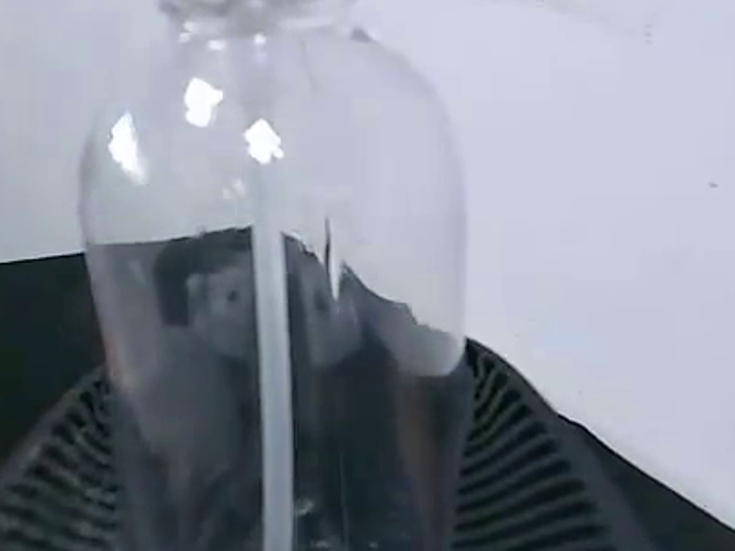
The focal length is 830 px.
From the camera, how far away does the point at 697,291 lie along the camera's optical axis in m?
0.456

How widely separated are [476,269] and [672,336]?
0.409ft

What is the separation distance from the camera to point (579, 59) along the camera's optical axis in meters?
0.450

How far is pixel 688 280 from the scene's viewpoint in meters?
0.458

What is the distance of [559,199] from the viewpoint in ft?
1.612

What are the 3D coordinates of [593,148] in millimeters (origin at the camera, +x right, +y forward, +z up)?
(128, 468, 72)

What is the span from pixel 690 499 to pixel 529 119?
22.9 centimetres

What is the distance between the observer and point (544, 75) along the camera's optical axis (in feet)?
1.534

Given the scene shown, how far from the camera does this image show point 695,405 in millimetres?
470

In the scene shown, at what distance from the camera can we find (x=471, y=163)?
519 millimetres

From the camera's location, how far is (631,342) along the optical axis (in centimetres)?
48.7

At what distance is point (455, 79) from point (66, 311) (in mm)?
267

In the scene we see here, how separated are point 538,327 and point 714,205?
132mm

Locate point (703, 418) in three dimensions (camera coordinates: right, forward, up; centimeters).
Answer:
(18.3, 46.8, -7.7)

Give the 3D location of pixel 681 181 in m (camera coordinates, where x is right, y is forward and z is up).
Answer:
(0.167, 0.445, 0.050)

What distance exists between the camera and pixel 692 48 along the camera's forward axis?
411 mm

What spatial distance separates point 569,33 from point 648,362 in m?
0.191
